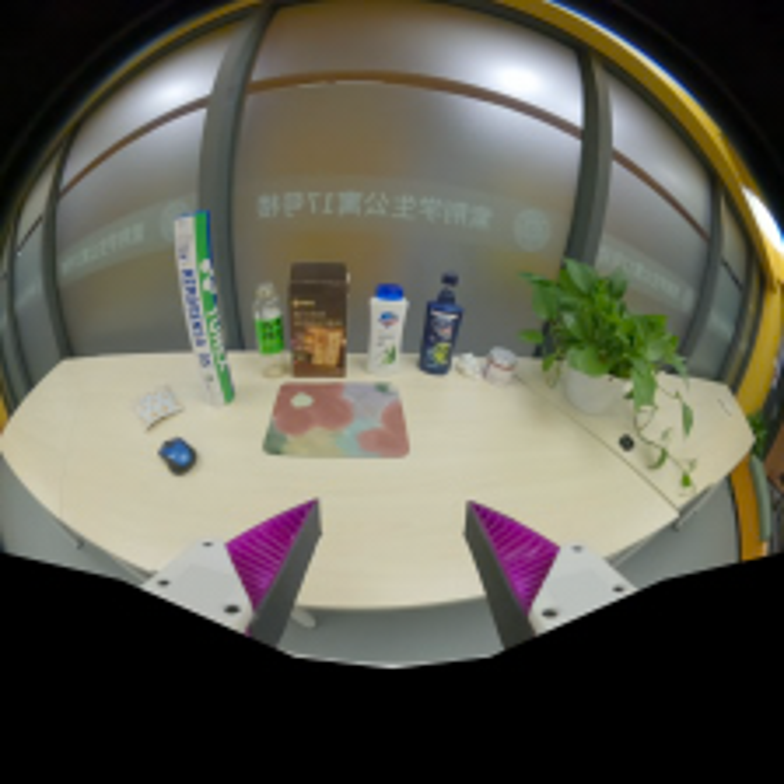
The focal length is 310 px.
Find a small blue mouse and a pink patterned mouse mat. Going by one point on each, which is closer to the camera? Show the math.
Small blue mouse: at (180, 453), depth ~ 41.6 cm
Pink patterned mouse mat: at (337, 421), depth ~ 56.7 cm
Compare the depths: 41.6 < 56.7
Closer: small blue mouse
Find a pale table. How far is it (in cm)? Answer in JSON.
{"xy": [386, 509], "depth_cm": 43.1}
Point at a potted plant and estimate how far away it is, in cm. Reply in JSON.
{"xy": [603, 334], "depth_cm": 54.6}
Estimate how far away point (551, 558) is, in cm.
9.2
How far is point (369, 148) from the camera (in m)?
0.546
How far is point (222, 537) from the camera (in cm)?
35.0
